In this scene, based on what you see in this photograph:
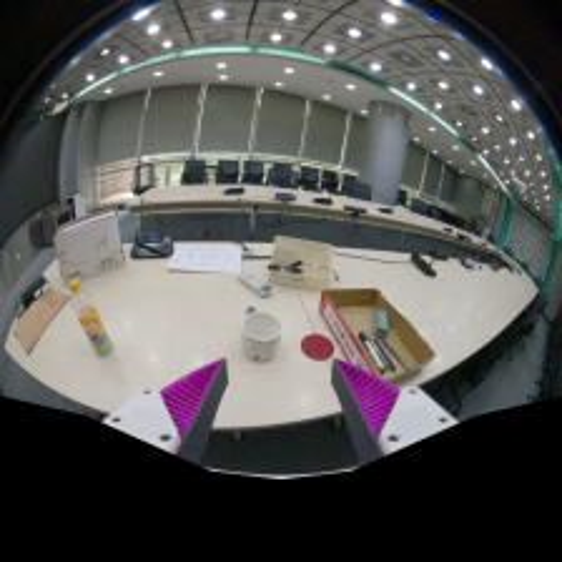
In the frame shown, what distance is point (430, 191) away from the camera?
7043 mm

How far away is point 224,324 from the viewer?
583 mm

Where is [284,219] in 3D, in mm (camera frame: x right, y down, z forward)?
(34, -623, 2193)

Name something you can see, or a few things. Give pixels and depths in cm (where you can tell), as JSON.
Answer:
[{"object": "yellow label", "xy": [91, 322]}, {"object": "long pale table", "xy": [176, 314], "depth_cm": 58.3}, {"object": "brown box", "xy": [405, 329], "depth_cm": 59.3}, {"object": "white cup", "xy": [262, 334]}, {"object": "open cardboard box", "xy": [377, 329], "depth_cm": 59.3}]

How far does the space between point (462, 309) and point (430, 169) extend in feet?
29.079

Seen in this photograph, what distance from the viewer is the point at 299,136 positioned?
190.95 inches

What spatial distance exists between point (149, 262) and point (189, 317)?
40.6cm

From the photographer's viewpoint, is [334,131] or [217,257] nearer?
[217,257]

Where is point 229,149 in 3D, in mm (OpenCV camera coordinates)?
(-1242, -3138, 4474)

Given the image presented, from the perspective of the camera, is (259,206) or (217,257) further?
(259,206)

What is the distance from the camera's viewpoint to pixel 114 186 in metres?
3.756

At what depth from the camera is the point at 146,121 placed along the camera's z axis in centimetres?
320.8

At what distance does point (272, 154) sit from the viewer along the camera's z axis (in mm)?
4927

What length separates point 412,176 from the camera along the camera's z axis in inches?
251.36

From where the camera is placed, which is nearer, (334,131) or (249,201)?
(249,201)

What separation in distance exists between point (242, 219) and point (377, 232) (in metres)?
1.598

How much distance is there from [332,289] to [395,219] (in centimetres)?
214.6

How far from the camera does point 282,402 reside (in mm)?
408
